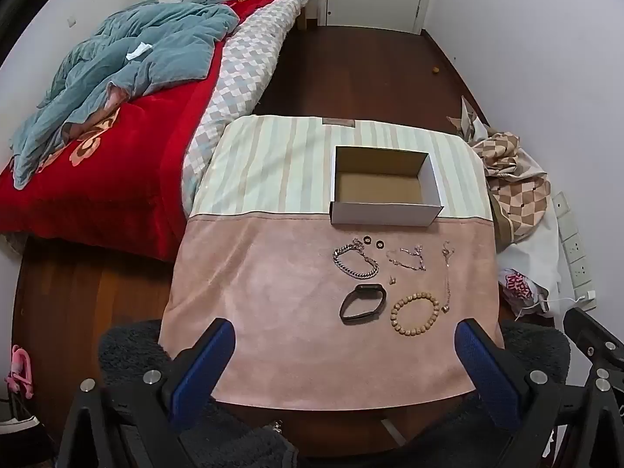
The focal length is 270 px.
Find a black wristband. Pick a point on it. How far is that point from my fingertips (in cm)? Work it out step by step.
Where the fingertips would meet: at (343, 311), depth ≈ 13.1 cm
Black wristband: at (364, 291), depth ≈ 40.9 cm
Ahead = object depth − fingertip depth = 40.9 − 13.1 = 27.8 cm
Right of the fingertips ≈ 3.2 cm
Down from the fingertips ≈ 4.2 cm
Distance = √(ahead² + right² + down²) = √(27.8² + 3.2² + 4.2²) = 28.3 cm
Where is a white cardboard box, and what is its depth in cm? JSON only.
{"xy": [379, 186], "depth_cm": 49.2}
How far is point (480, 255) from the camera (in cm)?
45.0
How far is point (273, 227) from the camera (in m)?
0.444
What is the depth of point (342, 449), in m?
0.643
